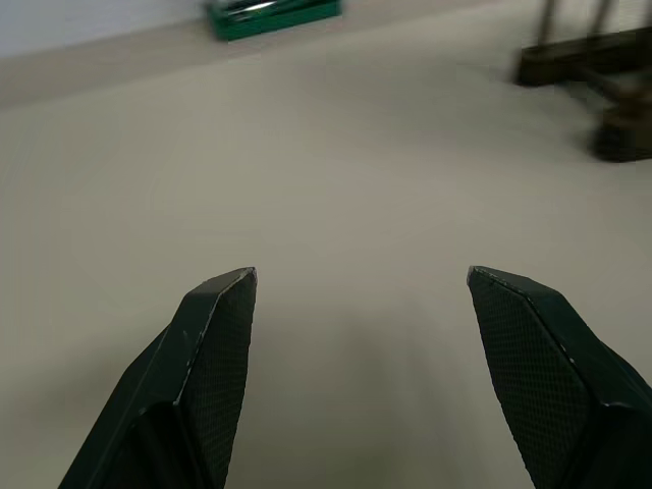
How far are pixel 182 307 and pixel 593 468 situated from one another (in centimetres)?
7.2

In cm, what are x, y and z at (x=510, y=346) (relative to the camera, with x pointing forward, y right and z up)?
(8.1, 3.7, -2.0)

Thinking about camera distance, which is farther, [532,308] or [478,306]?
[478,306]

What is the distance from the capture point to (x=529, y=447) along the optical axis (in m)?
0.07

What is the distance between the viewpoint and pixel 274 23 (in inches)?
18.36

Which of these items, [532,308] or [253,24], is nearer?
[532,308]

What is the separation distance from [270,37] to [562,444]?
1.619 feet

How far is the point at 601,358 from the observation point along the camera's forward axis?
2.46 inches

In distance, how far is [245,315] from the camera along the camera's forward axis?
0.301ft

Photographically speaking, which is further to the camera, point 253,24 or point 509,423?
point 253,24

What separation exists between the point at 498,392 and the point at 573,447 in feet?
0.08

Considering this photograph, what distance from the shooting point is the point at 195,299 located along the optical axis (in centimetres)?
7.6

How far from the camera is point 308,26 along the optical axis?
470mm

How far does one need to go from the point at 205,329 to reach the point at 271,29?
48.7 cm

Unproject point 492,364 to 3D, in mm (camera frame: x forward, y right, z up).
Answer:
(89, 37, -26)

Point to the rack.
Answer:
(591, 66)

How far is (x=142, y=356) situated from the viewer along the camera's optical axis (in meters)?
0.07

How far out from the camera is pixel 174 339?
0.07 metres
